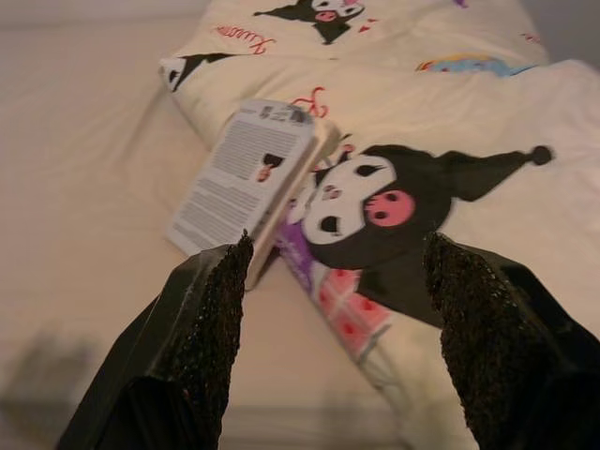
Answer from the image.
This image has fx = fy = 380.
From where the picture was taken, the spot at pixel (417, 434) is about 256 mm away.
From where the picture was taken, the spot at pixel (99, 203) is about 504 mm away.
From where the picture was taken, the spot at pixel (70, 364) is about 368 mm away.
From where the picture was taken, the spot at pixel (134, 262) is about 435 mm away.
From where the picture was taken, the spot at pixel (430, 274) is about 109 mm away.
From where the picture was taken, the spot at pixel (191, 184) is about 508 mm away.
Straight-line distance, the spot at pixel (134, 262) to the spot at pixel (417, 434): 336 mm.
